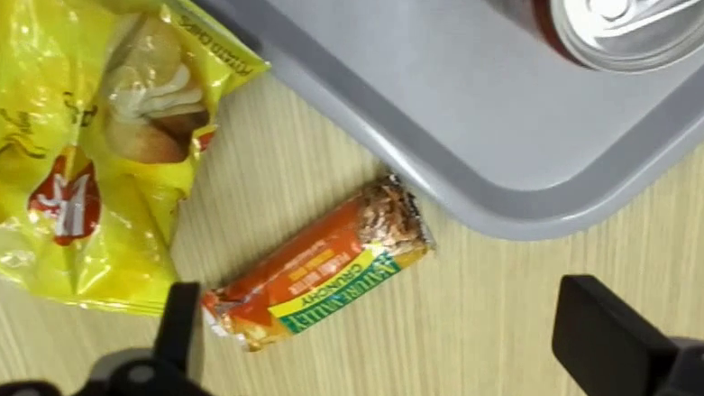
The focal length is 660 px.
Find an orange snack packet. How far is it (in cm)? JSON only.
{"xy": [368, 239], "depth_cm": 31.6}
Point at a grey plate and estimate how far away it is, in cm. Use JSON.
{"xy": [532, 137], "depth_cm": 31.4}
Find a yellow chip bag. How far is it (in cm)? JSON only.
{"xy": [111, 65], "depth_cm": 25.4}
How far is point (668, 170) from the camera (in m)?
0.33
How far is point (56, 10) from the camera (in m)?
0.25
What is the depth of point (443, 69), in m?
0.30
